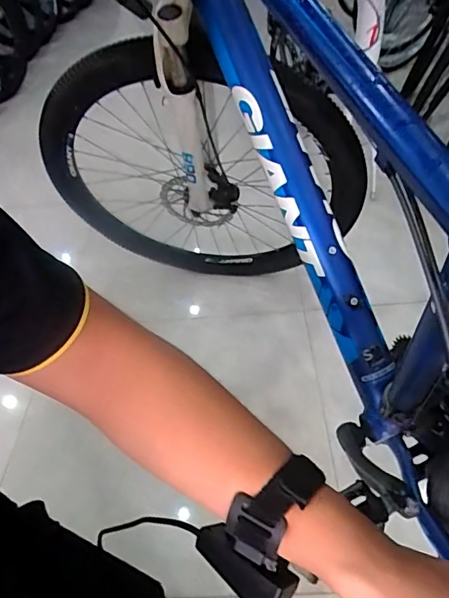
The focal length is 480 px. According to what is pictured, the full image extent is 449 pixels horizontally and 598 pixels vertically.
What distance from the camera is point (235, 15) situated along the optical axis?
56.5cm

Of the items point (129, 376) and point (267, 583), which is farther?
point (129, 376)

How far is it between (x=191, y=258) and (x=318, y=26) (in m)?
0.933

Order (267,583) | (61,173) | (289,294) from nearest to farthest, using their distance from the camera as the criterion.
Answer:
(267,583)
(61,173)
(289,294)

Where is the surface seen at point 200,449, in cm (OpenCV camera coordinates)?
(-1.6, 10.0, 32.1)

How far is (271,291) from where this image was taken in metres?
1.250

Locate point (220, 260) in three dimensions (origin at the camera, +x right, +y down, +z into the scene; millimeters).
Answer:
(-11, -101, 1280)

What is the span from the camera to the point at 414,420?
1.762ft

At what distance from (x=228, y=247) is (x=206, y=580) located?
745 millimetres

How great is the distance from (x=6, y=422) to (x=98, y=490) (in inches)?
8.38

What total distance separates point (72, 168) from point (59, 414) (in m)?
0.516

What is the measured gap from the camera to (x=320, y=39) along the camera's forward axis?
15.67 inches

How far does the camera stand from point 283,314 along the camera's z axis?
1214 millimetres

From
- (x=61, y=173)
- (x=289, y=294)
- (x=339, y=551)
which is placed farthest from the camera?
(x=289, y=294)

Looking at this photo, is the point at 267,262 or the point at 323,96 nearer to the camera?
the point at 323,96

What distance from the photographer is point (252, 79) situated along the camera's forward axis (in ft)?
1.925

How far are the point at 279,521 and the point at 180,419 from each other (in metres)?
0.093

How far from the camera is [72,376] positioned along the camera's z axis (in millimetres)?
352

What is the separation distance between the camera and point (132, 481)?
0.890 meters

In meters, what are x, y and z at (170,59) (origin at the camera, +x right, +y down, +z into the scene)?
(-0.076, -0.338, 0.685)

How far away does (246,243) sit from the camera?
119.6 centimetres

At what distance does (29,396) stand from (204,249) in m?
0.592

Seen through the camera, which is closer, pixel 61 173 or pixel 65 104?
pixel 65 104
